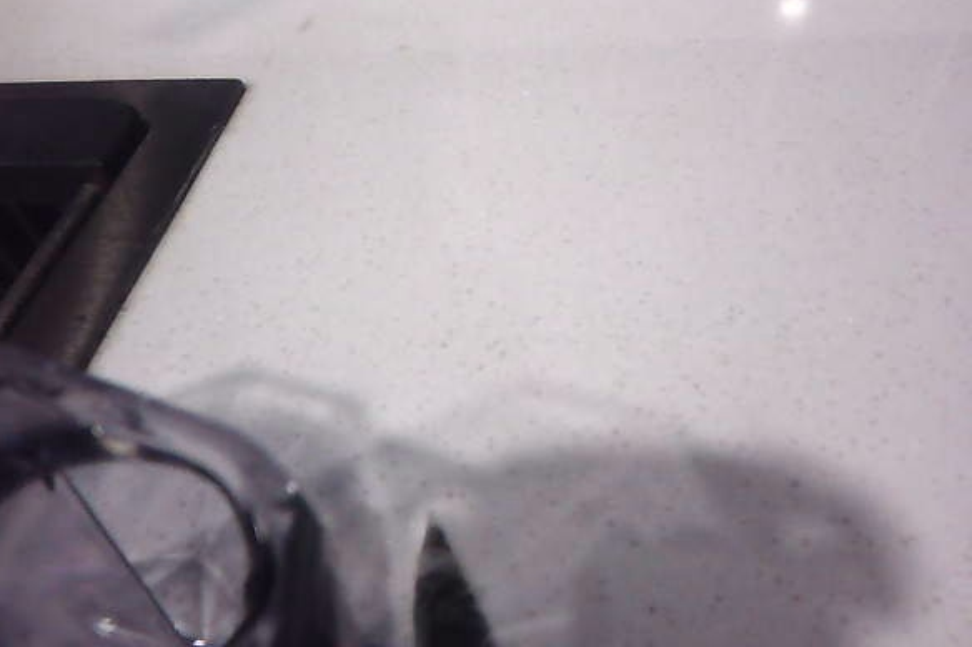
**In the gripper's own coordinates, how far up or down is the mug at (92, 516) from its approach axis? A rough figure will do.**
down by 5 cm

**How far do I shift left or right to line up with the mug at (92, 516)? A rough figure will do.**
left by 7 cm

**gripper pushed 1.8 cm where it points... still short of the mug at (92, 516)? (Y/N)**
Y

